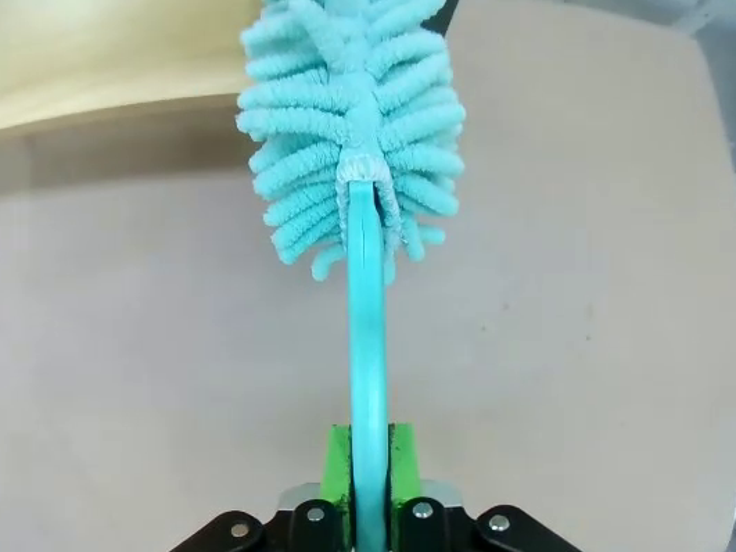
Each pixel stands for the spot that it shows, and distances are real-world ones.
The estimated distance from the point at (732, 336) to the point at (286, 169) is 506 millimetres.
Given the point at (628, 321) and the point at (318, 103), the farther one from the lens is the point at (628, 321).
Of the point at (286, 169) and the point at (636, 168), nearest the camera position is the point at (286, 169).
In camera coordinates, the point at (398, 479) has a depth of 114 millimetres.
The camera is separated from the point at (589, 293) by 411 millimetres.
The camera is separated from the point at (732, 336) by 426 millimetres.
